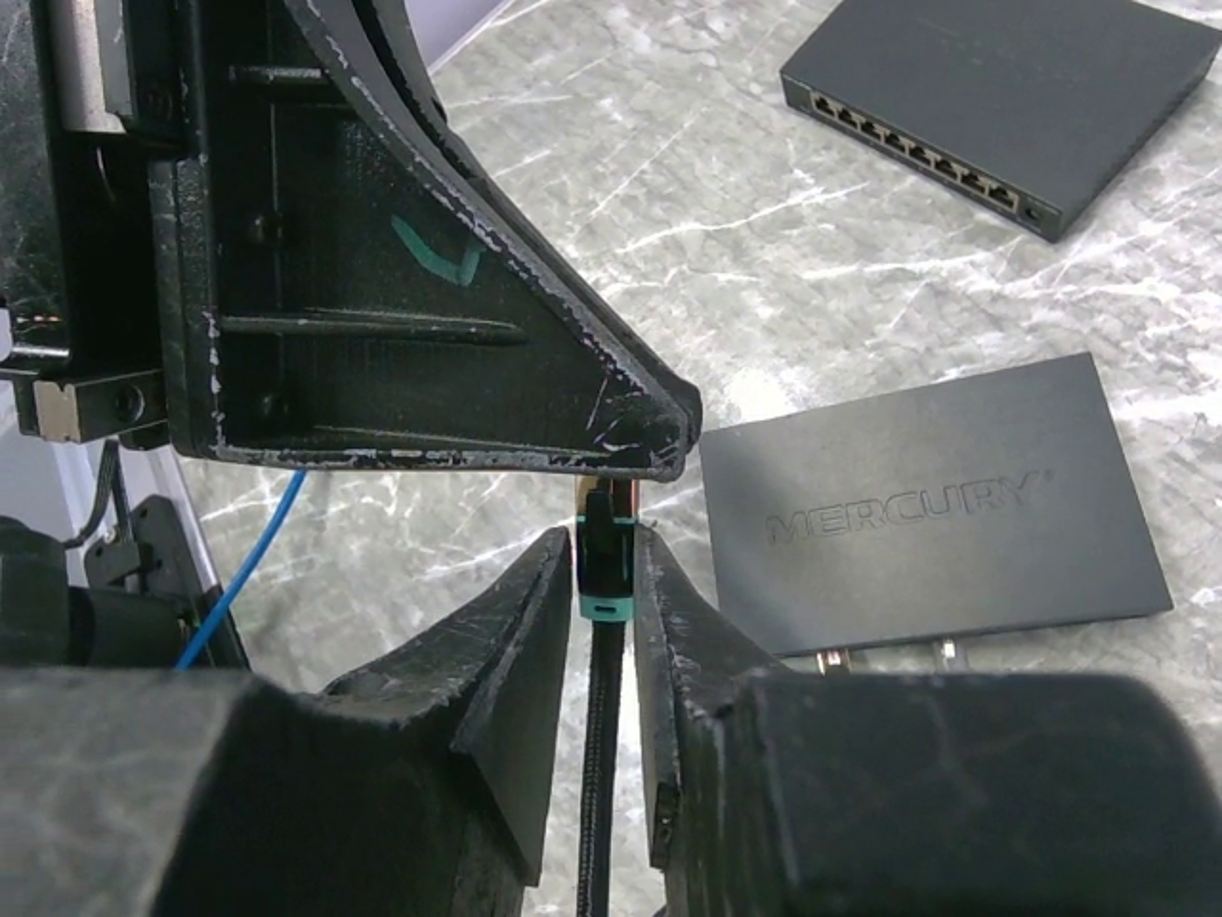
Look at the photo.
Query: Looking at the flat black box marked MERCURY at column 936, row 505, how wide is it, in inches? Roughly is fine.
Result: 4 inches.
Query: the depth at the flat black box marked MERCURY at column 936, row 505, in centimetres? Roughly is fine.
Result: 29 centimetres.
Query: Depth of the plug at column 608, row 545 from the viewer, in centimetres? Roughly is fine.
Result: 14 centimetres.
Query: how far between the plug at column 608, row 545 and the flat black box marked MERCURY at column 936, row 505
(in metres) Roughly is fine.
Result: 0.19 metres.
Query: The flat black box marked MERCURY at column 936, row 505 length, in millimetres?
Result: 158 millimetres.
